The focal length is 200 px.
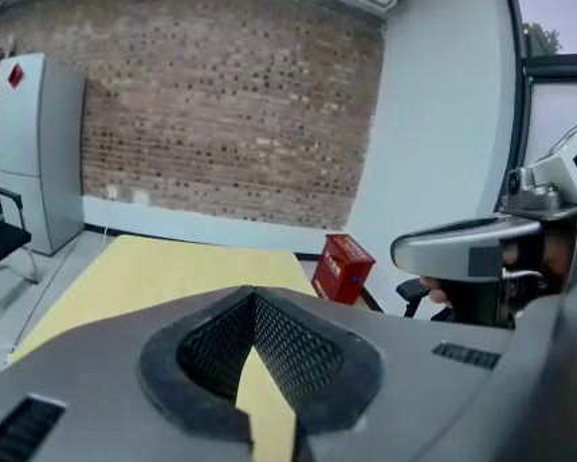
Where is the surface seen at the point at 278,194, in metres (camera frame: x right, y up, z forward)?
(-0.083, 0.316, 1.726)

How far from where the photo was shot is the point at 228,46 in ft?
3.502

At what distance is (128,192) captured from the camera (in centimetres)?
136.9

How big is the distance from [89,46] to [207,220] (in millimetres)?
1880

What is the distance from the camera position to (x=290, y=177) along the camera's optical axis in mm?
1687

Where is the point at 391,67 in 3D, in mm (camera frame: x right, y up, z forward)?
(957, 1329, 1334)

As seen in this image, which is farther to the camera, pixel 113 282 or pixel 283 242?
pixel 283 242

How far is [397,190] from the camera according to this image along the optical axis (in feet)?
4.775

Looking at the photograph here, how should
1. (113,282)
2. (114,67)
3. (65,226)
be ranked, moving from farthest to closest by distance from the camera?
(65,226)
(114,67)
(113,282)

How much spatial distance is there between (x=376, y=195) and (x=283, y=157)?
0.848 meters

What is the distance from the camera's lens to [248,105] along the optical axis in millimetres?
1327

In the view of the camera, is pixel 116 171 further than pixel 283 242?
No

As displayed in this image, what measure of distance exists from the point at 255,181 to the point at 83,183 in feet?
5.197

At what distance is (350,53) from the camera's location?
1.308m

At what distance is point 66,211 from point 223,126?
1.489 metres

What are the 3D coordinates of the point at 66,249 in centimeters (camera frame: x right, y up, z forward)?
(-175.1, -25.8, 107.4)

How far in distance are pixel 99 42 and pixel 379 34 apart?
246.6 centimetres

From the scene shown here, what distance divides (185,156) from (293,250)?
4.327 ft

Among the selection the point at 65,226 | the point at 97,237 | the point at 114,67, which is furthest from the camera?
the point at 97,237

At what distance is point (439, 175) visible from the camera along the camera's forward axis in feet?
3.644

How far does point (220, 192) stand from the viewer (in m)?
1.591

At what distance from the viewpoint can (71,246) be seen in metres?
1.129

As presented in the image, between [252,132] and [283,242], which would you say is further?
[283,242]
